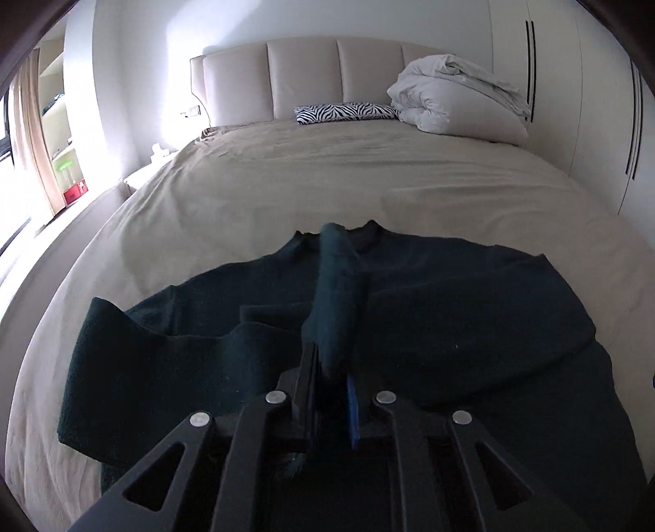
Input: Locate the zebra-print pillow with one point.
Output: (348, 113)
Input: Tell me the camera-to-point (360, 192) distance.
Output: ~39.0 centimetres
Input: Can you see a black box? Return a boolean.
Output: False
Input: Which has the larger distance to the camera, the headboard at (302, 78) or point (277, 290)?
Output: The headboard at (302, 78)
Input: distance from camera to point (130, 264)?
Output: ~28.1 centimetres
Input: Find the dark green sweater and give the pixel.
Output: (430, 311)
